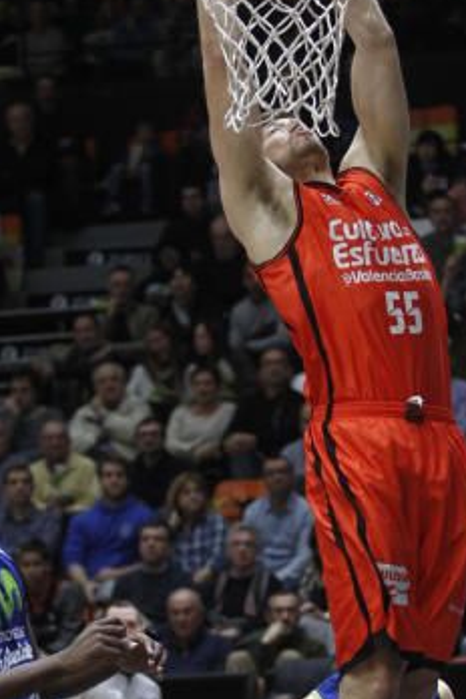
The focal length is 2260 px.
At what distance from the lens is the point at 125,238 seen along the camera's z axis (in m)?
18.0

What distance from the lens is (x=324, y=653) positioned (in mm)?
12367

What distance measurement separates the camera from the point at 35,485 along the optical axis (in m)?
14.9

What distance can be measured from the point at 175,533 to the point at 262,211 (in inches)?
320

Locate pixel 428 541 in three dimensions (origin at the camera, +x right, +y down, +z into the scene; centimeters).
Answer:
(50, 49, 573)

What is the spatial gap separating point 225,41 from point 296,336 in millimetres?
818

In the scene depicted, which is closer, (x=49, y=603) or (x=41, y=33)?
(x=49, y=603)

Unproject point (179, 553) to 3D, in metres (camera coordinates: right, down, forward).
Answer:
(-0.33, 1.25, 13.87)

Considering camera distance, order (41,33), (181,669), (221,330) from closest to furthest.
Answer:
(181,669)
(221,330)
(41,33)

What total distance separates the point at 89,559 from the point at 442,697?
651 centimetres

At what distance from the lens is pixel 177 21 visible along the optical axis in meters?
19.2

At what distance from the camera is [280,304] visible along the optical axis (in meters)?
5.94

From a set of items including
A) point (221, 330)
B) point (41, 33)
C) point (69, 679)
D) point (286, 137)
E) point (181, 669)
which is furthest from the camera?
point (41, 33)

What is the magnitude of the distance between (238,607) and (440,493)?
25.0 feet

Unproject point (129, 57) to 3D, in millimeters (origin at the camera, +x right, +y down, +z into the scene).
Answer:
(-863, -2442, 19084)

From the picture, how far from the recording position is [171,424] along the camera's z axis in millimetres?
15045

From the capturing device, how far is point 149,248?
17973 mm

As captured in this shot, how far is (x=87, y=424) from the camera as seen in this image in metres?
15.4

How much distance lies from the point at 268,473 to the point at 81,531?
1.35 metres

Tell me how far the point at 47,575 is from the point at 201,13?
785 cm

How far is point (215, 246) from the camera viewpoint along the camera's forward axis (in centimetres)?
1631

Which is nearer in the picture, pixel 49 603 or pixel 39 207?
pixel 49 603

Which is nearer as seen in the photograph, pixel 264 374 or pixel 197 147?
pixel 264 374
